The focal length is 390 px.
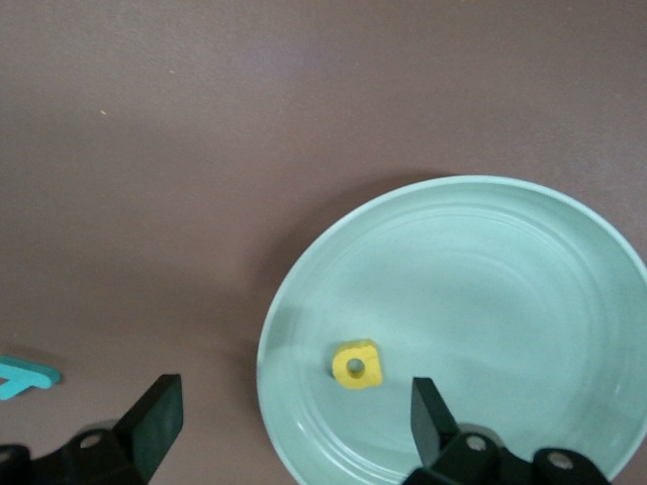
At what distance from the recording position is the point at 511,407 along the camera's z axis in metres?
0.218

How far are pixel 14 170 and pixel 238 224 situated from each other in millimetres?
116

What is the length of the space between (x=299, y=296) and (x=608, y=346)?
0.527 ft

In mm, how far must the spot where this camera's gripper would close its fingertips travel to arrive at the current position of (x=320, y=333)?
47

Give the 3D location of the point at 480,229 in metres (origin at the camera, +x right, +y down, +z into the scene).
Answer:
(0.077, -0.007, 0.194)

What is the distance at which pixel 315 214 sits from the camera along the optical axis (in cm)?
20.1

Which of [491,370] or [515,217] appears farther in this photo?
[491,370]

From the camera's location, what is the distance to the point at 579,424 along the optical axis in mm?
210

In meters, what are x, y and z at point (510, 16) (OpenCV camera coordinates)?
(0.086, -0.107, 0.181)

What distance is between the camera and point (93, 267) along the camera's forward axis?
0.207 metres

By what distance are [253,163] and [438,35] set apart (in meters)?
0.107

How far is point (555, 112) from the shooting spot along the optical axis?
0.190 meters

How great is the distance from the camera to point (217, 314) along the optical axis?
0.212 meters

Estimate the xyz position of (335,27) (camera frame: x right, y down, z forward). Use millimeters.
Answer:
(4, -102, 182)

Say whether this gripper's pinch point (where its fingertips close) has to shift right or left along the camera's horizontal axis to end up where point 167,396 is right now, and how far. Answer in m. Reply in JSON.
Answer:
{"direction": "left", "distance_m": 0.044}

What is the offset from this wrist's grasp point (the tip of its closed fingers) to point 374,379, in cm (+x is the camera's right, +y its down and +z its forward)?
(3.6, 1.2, 4.3)

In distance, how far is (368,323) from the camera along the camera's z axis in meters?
0.208

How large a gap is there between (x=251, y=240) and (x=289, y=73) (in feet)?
0.278

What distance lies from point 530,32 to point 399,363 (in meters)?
0.177

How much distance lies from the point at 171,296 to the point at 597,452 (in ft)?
0.791

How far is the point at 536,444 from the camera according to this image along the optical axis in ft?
0.715

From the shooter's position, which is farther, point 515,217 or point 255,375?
point 255,375

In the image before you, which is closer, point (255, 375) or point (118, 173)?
point (118, 173)

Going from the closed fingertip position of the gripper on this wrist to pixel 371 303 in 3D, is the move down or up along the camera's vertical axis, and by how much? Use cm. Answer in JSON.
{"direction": "up", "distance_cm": 2.8}

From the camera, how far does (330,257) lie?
0.623ft
